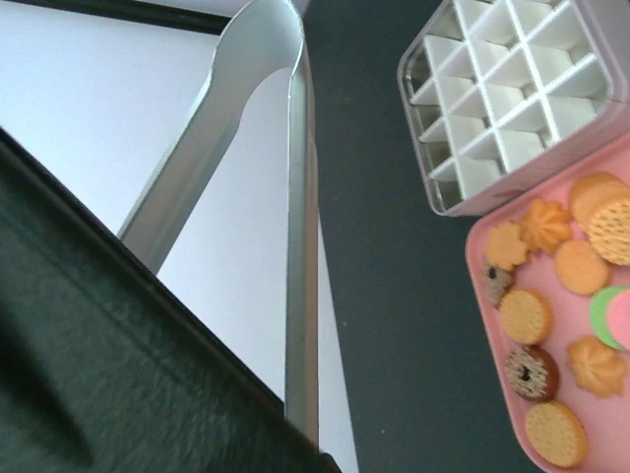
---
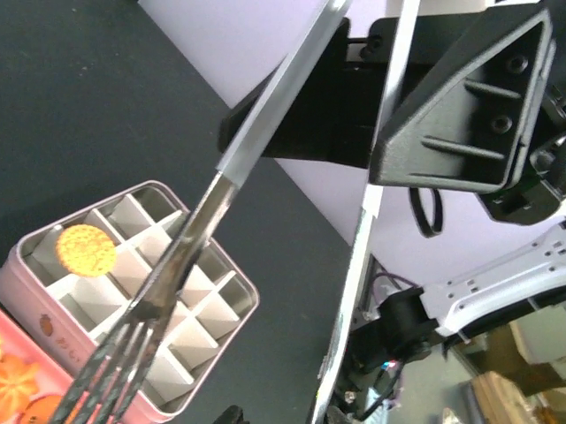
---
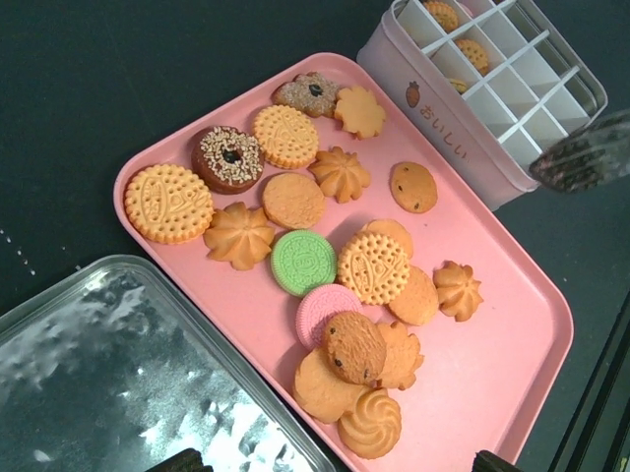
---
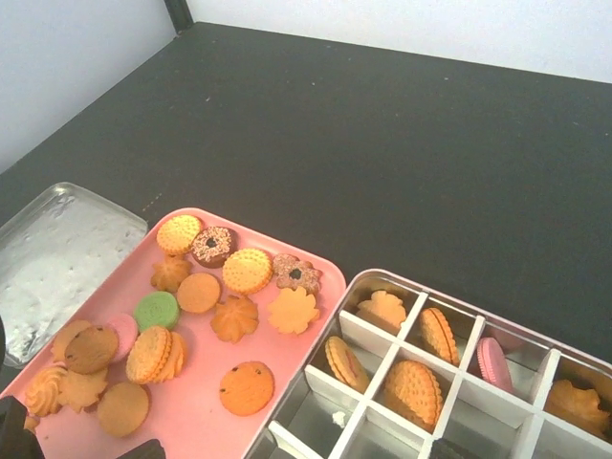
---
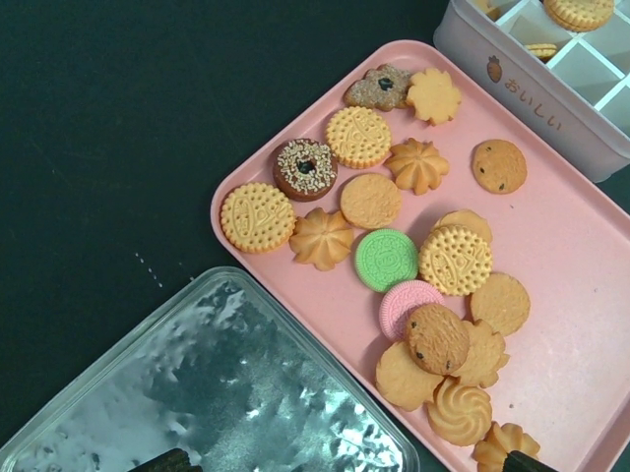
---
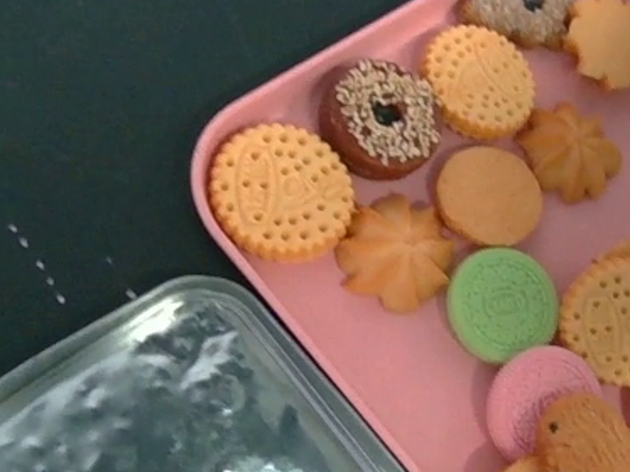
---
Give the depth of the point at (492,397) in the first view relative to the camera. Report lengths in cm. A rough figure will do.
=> 41
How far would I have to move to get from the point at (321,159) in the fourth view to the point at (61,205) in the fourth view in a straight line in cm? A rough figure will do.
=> 32
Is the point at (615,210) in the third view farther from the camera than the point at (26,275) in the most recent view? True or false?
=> true
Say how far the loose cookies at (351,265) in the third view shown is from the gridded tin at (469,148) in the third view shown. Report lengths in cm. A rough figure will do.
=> 14
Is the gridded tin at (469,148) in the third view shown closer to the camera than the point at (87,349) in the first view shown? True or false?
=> false
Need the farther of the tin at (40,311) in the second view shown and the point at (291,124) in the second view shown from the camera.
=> tin at (40,311) in the second view shown
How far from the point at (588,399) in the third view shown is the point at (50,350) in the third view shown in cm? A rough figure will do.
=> 38
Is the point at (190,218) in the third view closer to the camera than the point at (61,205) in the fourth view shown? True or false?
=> true
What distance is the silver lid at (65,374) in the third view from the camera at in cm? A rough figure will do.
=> 21
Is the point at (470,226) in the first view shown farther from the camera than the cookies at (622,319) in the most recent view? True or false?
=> true
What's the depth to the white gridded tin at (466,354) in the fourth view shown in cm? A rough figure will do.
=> 27
